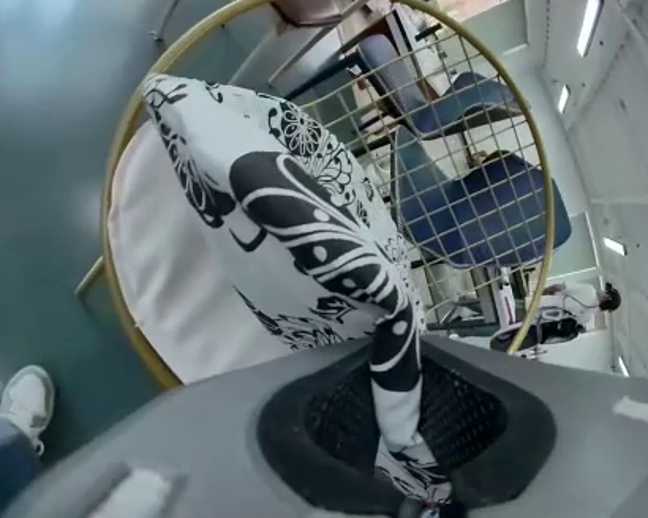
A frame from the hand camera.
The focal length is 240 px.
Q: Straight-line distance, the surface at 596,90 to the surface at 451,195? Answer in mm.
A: 4088 mm
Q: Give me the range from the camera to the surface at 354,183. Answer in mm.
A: 302 mm
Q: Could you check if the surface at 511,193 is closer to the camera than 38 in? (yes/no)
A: yes
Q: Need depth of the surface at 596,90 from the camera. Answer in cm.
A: 145.6 cm
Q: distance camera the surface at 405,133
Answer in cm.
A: 63.0 cm
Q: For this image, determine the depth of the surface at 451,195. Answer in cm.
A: 78.5 cm
